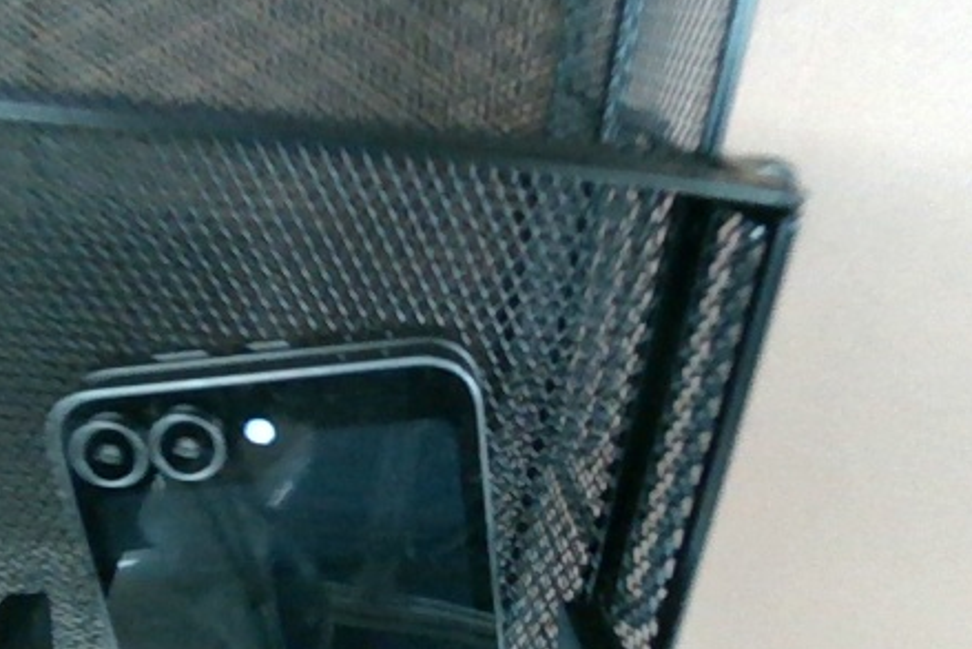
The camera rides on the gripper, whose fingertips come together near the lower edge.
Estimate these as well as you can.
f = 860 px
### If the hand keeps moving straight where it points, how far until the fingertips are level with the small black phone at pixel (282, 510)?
It's 1.4 centimetres.

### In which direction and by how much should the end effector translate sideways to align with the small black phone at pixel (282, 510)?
It comes to 0.7 centimetres left.

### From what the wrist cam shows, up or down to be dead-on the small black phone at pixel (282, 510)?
Up, in the image.

